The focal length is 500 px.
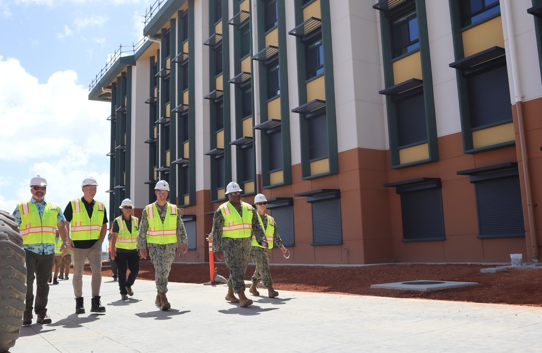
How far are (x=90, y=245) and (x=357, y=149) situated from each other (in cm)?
1182

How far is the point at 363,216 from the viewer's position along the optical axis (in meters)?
17.9

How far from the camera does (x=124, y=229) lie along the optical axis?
461 inches

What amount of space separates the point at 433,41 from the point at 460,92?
8.31 feet

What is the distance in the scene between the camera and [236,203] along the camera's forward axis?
884 cm

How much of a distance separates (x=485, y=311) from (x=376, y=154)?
40.8ft

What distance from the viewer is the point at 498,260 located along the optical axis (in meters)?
14.8

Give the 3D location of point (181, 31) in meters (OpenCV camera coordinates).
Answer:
(-6.03, -9.81, 33.56)

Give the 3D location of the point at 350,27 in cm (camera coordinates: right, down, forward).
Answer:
(302, -563, 1870)

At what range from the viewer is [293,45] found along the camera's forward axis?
22125 mm

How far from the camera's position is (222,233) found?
8.71m

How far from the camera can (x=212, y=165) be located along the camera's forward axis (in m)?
29.1

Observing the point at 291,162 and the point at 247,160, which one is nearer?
the point at 291,162

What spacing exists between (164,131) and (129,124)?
20.7 feet

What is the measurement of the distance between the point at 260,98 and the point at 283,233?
6.64 m

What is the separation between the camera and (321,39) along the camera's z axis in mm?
21031

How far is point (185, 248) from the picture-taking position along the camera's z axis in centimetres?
909

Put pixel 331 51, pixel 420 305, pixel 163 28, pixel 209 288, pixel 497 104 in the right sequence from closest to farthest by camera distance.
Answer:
pixel 420 305, pixel 209 288, pixel 497 104, pixel 331 51, pixel 163 28

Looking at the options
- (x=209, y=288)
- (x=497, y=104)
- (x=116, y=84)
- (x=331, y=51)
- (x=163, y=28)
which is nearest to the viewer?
(x=209, y=288)

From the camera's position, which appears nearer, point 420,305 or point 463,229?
point 420,305

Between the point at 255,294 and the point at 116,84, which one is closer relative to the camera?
the point at 255,294

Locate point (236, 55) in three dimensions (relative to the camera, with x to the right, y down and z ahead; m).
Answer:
(-1.91, -6.60, 27.03)

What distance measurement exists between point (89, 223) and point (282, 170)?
14.8 meters
